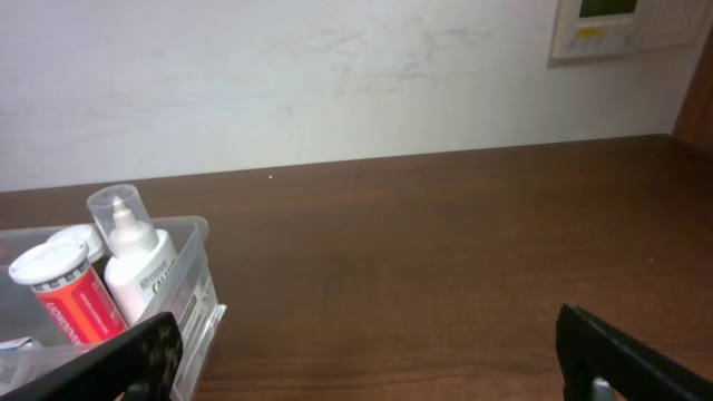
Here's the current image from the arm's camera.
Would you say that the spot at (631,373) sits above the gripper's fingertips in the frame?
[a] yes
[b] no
b

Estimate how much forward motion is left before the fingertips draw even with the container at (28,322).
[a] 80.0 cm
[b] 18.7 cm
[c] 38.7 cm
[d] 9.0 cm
b

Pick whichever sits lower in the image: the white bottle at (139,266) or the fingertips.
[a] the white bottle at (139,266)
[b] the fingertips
b

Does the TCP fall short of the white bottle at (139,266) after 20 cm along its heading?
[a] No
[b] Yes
a

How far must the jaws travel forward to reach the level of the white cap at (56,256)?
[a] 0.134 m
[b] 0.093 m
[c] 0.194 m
b

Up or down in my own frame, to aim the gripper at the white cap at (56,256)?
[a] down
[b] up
a

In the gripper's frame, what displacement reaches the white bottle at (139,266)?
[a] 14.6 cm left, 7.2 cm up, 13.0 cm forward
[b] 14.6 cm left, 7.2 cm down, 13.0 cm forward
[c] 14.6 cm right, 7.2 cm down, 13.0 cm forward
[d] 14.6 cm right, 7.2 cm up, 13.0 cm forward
b

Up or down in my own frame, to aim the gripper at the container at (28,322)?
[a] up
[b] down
b

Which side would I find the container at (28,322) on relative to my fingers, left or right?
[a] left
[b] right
a

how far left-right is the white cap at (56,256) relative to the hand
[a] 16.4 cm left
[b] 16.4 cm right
a

